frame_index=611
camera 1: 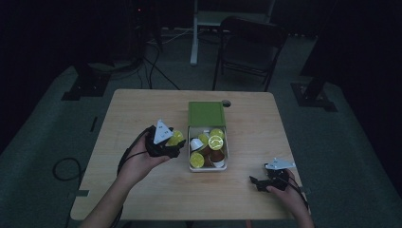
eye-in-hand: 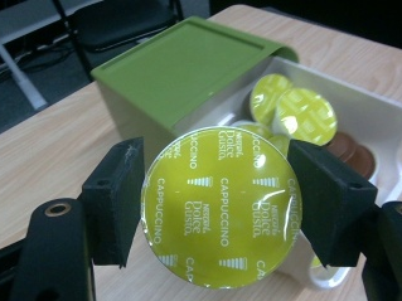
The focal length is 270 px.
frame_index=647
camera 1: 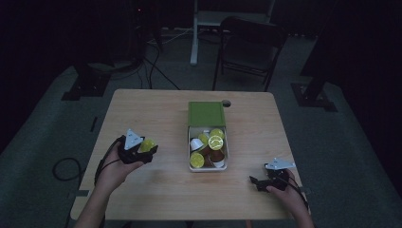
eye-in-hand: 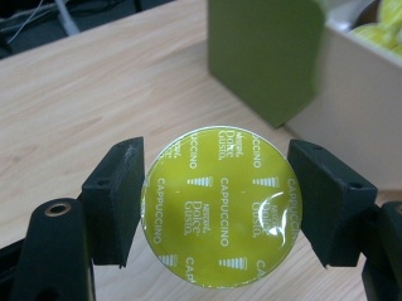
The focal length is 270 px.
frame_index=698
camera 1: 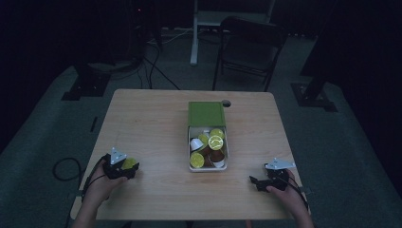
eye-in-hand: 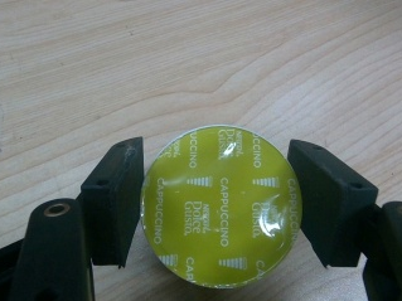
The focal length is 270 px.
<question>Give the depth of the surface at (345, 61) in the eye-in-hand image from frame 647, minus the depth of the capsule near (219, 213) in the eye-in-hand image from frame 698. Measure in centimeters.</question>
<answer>10.1 cm</answer>
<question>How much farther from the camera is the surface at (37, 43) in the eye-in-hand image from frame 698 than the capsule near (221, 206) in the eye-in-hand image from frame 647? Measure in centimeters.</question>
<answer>9.7 cm</answer>
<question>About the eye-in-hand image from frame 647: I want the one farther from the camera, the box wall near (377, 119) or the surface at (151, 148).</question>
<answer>the surface at (151, 148)</answer>
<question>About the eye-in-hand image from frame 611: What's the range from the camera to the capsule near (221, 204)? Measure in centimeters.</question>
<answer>~8.4 cm</answer>
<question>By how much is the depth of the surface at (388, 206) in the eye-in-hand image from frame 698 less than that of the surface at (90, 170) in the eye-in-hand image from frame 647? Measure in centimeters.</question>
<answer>18.5 cm</answer>
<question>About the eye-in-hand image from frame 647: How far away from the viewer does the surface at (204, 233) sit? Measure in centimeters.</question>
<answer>~8.2 cm</answer>
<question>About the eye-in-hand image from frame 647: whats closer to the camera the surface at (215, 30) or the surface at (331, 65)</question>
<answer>the surface at (331, 65)</answer>
